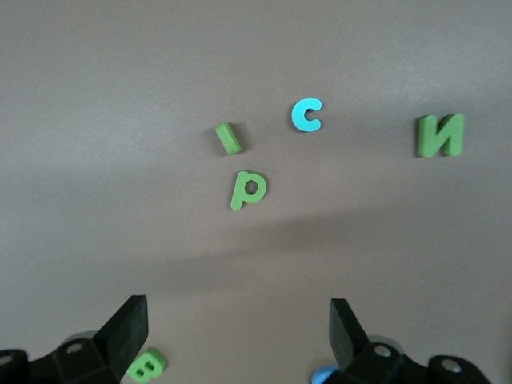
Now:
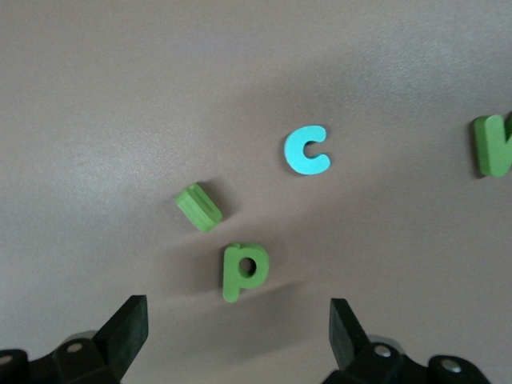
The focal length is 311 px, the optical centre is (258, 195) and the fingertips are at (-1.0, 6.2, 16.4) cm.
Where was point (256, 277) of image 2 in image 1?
[256, 195]
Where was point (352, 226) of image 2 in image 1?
[328, 173]
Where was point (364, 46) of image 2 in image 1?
[357, 53]
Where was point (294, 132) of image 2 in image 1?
[300, 101]
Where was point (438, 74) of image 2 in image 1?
[402, 82]
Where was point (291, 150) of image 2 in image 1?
[296, 113]
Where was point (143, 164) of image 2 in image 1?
[194, 103]
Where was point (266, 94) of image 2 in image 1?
[286, 71]
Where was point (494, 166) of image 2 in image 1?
[426, 149]
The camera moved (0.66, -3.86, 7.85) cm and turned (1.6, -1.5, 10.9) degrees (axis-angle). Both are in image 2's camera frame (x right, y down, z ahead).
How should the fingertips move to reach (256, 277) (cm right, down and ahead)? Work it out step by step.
In image 1: (256, 195)
Lens distortion: small
Without the rotation = (256, 195) rotated by (-1.6, 1.5, -10.9) degrees = (265, 203)
Disparity in y = 203 - 277 = -74 px
Pixels from centre = 203 - 195 = 8 px
Depth = (focal length × move down - pixels from centre × move ahead) / disparity = (311 × (-3.86) - 8 × 7.85) / (-74) = (-1200.46 - 62.8) / (-74) = -1263.26 / (-74) = 17.1 cm
Right of the camera = (x - centre x) × depth / focal length = (256 - 258) × 17.1 / 311 = -0.1 cm
Down from the camera = (y - centre y) × depth / focal length = (277 - 195) × 17.1 / 311 = 4.5 cm
Offset = (right, down, depth) - fingertips = (-0.1, 4.5, 17.1) - (-1.0, 6.2, 16.4) = (0.9, -1.7, 0.7) cm
Is that point where the fingertips would close? maybe
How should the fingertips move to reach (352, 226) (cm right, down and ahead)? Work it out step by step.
In image 1: (328, 173)
Lens distortion: small
Without the rotation = (328, 173) rotated by (-1.6, 1.5, -10.9) degrees = (332, 168)
Disparity in y = 168 - 226 = -58 px
Pixels from centre = 168 - 195 = -27 px
Depth = (focal length × move down - pixels from centre × move ahead) / disparity = (311 × (-3.86) - (-27) × 7.85) / (-58) = (-1200.46 - (-211.95)) / (-58) = -988.51 / (-58) = 17.0 cm
Right of the camera = (x - centre x) × depth / focal length = (352 - 258) × 17.0 / 311 = 5.1 cm
Down from the camera = (y - centre y) × depth / focal length = (226 - 195) × 17.0 / 311 = 1.7 cm
Offset = (right, down, depth) - fingertips = (5.1, 1.7, 17.0) - (-1.0, 6.2, 16.4) = (6.1, -4.5, 0.6) cm
Is that point where the fingertips would close? no
